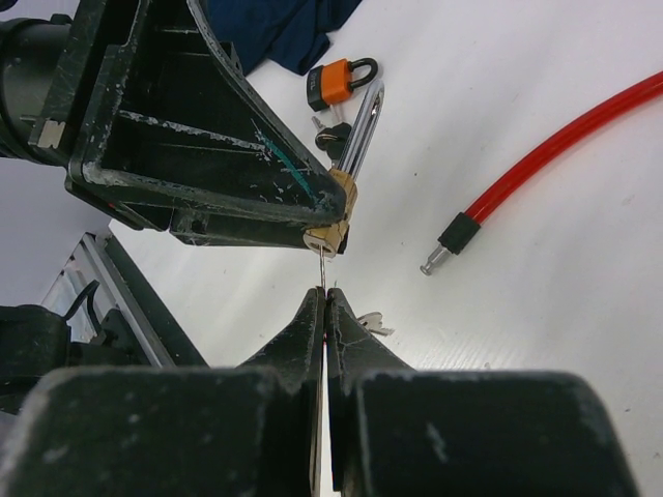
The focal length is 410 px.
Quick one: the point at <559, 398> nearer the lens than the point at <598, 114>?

yes

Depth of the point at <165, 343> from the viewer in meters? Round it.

0.44 m

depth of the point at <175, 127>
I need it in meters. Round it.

0.13 m

